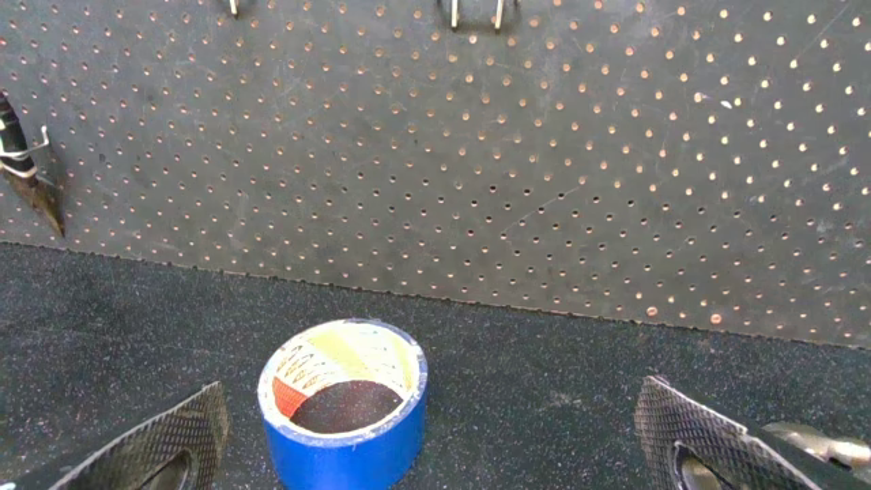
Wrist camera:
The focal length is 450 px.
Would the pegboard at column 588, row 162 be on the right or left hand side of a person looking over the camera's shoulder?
right

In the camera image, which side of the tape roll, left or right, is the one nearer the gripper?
right

